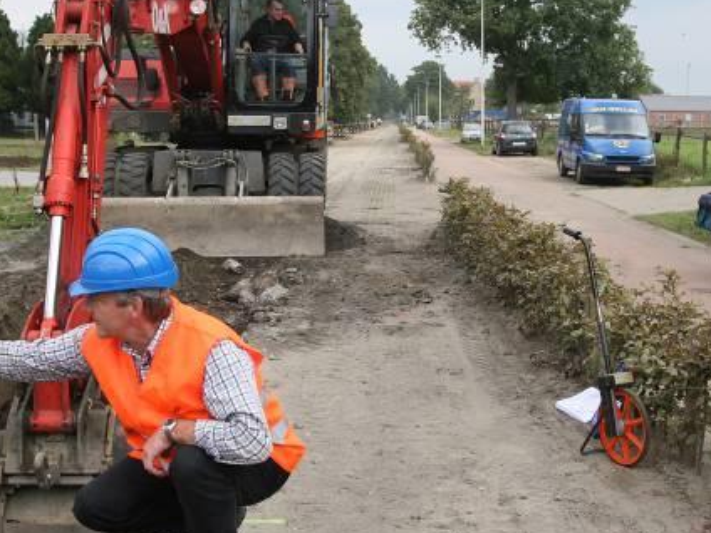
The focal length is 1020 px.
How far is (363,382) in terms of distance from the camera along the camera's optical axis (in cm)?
711

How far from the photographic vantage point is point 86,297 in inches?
135

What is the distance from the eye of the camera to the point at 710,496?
4.80 m

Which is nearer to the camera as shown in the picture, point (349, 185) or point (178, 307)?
point (178, 307)

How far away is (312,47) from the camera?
12.4m

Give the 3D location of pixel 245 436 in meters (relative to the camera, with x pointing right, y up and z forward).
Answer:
(-0.37, -0.57, 3.40)

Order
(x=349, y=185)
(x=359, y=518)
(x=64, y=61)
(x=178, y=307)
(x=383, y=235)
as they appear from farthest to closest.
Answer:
(x=349, y=185), (x=383, y=235), (x=64, y=61), (x=359, y=518), (x=178, y=307)

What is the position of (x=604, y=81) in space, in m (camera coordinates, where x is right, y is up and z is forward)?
(15.15, 11.27, 61.87)

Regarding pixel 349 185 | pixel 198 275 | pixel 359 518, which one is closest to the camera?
pixel 359 518

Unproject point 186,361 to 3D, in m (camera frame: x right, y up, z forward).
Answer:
(-0.56, -0.32, 3.42)

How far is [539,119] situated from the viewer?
185ft

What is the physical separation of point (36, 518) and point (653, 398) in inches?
121

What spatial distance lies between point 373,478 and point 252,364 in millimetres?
1984

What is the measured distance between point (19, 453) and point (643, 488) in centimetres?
300

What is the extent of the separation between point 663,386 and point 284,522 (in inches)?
78.9

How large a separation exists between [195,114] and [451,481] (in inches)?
335

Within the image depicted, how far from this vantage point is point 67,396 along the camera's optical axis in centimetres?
487

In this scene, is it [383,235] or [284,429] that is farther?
[383,235]

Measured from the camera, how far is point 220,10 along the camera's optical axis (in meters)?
12.2

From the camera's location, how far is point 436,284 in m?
10.7

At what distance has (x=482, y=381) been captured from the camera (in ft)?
23.3

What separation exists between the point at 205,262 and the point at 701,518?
302 inches

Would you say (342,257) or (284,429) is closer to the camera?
(284,429)
